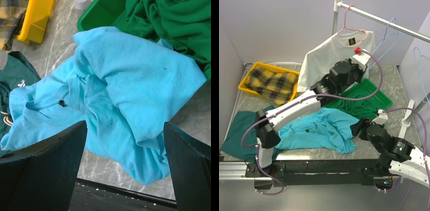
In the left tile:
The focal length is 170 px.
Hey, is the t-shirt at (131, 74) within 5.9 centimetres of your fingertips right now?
no
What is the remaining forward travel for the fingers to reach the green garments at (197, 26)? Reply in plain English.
Along where the gripper points, the separation between its tips and the green garments at (197, 26) is 11.9 centimetres.
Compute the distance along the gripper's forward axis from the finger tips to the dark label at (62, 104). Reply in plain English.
In the gripper's forward direction, the gap from the tips to the dark label at (62, 104) measures 17.1 centimetres.
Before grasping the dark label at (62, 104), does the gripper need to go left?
yes
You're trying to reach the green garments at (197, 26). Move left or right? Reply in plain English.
The side of the gripper that the green garments at (197, 26) is on is the right.
